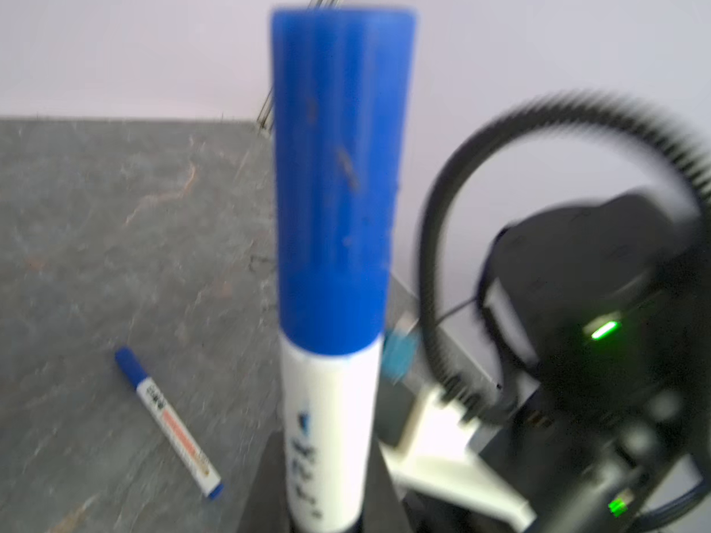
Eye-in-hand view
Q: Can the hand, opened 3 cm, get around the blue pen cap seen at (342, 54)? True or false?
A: true
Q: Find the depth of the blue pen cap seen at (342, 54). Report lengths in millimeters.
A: 34 mm
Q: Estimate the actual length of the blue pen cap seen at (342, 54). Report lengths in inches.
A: 1.4 in
